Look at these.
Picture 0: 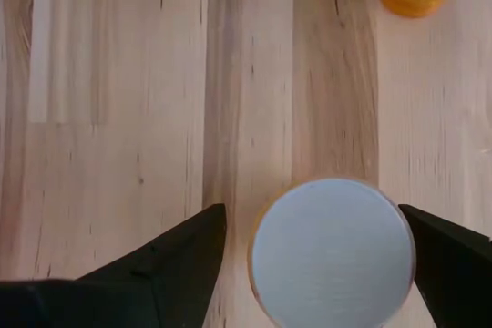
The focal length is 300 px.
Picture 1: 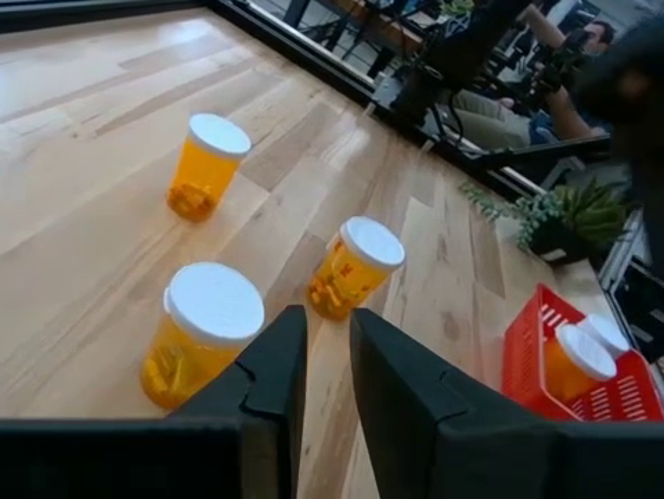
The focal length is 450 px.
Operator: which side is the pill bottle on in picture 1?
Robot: left
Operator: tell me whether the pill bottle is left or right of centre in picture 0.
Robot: right
